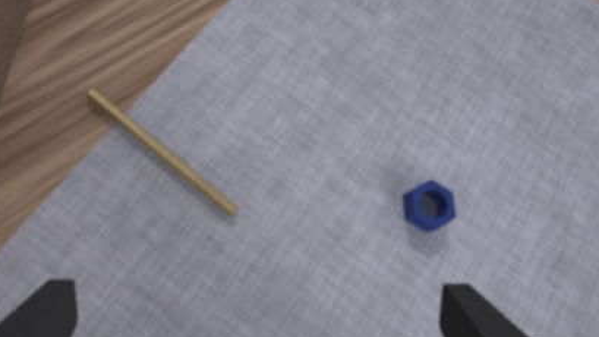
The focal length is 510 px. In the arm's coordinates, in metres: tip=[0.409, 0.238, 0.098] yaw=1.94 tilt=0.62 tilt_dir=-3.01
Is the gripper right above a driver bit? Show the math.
Driver bit: pixel (163, 153)
Spot straight below the gripper: (222, 305)
Error right in the image ~ -0.023 m
Error up in the image ~ 0.051 m
Image right, in the arm's axes = (cos(yaw), sin(yaw)) = (cos(1.94), sin(1.94)) = (-0.361, 0.933)
Image up, in the arm's axes = (-sin(yaw), cos(yaw)) = (-0.933, -0.361)
Move = error right * image right + error up * image up = -0.023 * (-0.361, 0.933) + 0.051 * (-0.933, -0.361) = (-0.039, -0.040) m
Target = tip + move = (0.409, 0.238) + (-0.039, -0.040) = (0.370, 0.198) m
Length of the move = sqrt((-0.039)**2 + (-0.040)**2) = 0.056 m
Lined up (within 0.02 m)? 0.056 >= 0.02, so no
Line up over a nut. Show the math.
Nut: pixel (440, 201)
Spot straight below the gripper: (222, 305)
Error right in the image ~ 0.080 m
Error up in the image ~ 0.038 m
Image right, in the arm's axes = (cos(yaw), sin(yaw)) = (cos(1.94), sin(1.94)) = (-0.361, 0.933)
Image up, in the arm's axes = (-sin(yaw), cos(yaw)) = (-0.933, -0.361)
Move = error right * image right + error up * image up = 0.080 * (-0.361, 0.933) + 0.038 * (-0.933, -0.361) = (-0.064, 0.061) m
Target = tip + move = (0.409, 0.238) + (-0.064, 0.061) = (0.345, 0.299) m
Length of the move = sqrt((-0.064)**2 + 0.061**2) = 0.088 m
Already lined up (within 0.02 m)? 0.088 >= 0.02, so no
